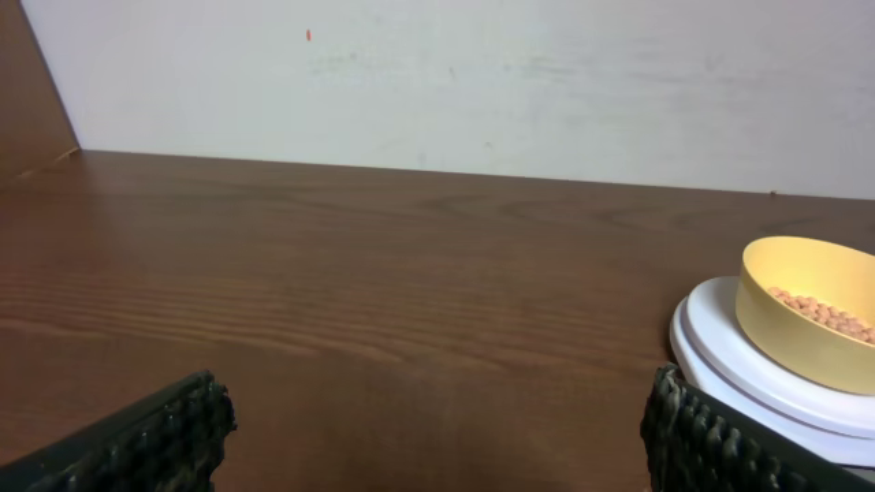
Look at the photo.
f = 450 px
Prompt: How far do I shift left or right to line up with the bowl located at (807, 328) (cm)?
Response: right 20.7 cm

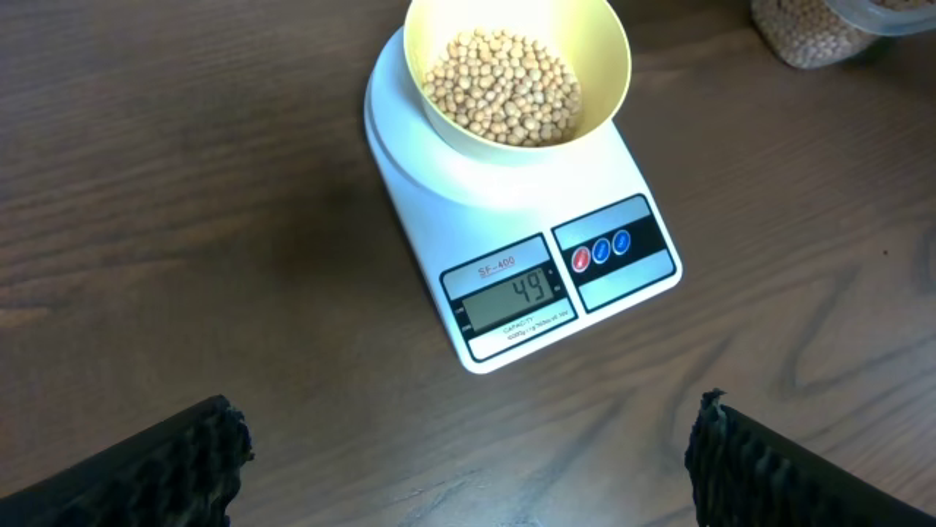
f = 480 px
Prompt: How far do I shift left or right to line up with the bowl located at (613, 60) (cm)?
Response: right 7.8 cm

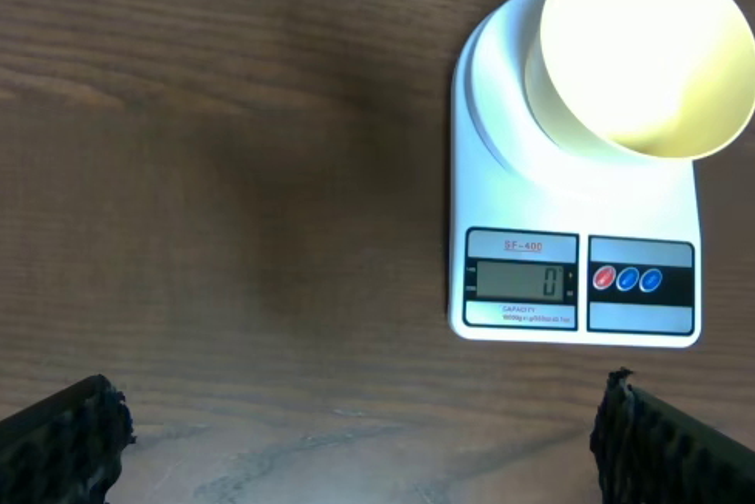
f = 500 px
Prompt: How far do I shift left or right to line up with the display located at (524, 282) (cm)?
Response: right 8.9 cm

